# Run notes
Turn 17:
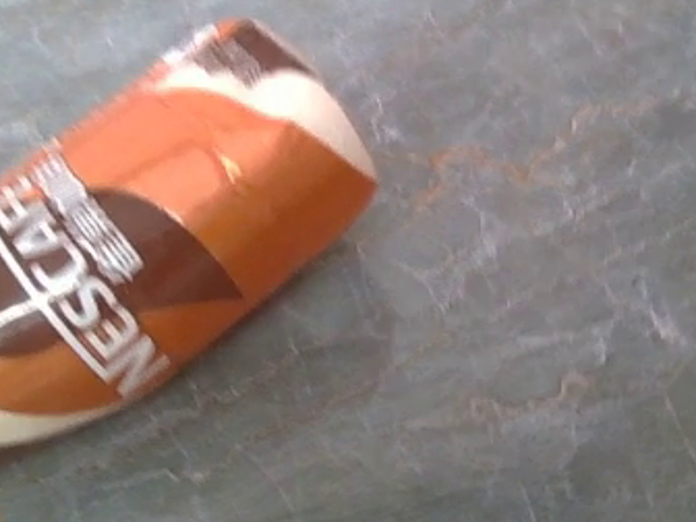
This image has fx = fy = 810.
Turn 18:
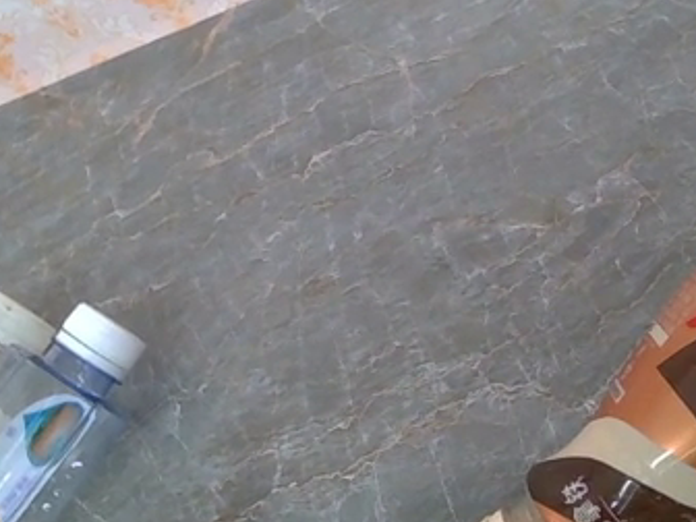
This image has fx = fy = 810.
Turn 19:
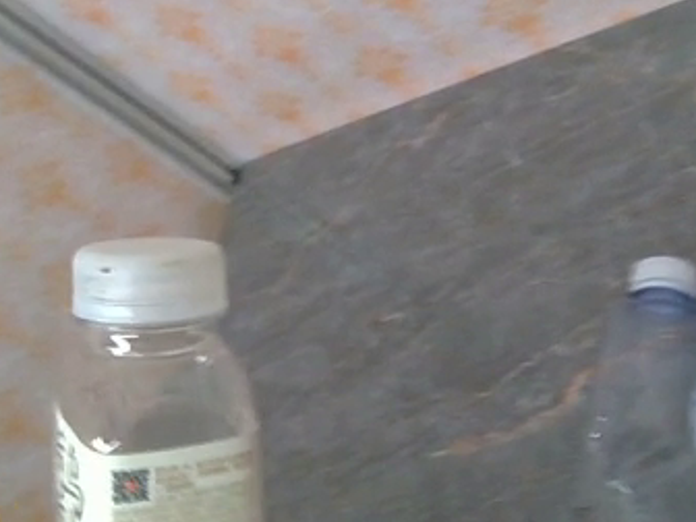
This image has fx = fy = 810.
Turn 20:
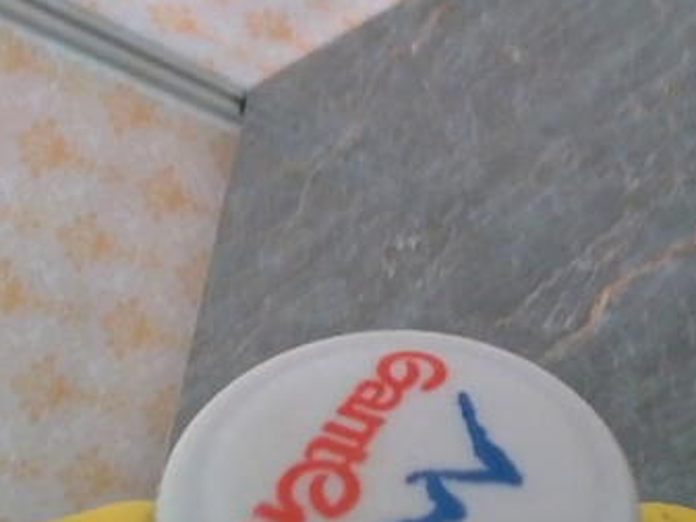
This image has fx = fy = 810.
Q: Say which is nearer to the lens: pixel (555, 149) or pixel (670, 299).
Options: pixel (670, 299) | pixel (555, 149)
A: pixel (670, 299)
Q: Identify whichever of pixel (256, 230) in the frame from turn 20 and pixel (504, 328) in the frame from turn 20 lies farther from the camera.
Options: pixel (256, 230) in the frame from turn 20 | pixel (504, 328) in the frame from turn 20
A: pixel (256, 230) in the frame from turn 20
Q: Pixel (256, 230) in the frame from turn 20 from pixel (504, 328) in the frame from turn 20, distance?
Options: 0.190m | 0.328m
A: 0.328m
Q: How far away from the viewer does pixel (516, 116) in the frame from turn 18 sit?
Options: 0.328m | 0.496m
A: 0.328m
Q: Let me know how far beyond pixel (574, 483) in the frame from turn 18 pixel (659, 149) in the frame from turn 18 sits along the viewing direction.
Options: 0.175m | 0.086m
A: 0.086m
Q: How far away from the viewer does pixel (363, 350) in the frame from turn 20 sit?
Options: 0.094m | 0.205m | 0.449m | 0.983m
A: 0.094m
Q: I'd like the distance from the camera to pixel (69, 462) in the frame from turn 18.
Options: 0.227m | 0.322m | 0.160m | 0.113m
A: 0.322m
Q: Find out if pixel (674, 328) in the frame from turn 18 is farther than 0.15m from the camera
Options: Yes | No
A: Yes
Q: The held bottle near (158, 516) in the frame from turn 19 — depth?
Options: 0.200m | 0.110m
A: 0.200m
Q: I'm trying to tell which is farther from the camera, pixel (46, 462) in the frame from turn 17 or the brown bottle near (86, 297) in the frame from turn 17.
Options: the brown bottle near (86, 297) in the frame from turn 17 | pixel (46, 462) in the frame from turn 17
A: pixel (46, 462) in the frame from turn 17
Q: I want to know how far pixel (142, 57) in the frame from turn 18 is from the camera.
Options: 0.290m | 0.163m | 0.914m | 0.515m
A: 0.515m
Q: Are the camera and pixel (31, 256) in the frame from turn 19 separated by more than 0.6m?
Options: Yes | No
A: Yes
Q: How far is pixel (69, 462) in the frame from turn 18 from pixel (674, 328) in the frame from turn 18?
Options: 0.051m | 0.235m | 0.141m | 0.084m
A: 0.235m
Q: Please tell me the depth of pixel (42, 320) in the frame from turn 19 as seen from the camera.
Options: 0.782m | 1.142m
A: 0.782m
